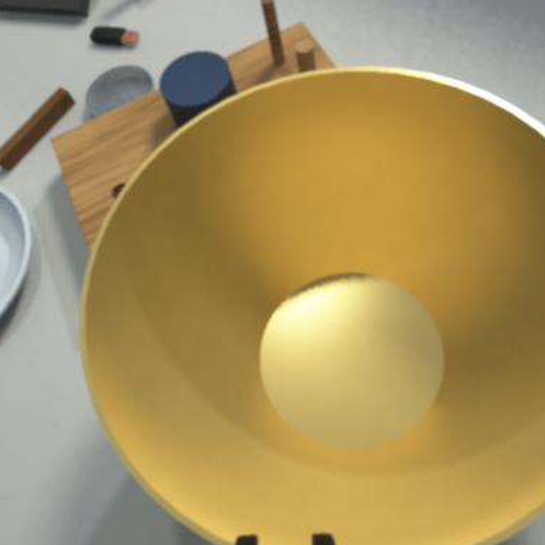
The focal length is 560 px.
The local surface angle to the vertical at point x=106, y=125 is 90°.
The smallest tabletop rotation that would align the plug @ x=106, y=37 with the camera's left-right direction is 16°.
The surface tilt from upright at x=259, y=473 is 33°.
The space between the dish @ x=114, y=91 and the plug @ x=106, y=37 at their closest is 34 mm.
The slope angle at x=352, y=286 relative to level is 0°.
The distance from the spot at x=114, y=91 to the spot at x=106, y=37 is 59 mm.
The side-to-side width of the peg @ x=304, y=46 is 12 mm.
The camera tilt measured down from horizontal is 62°.
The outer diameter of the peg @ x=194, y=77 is 49 mm.
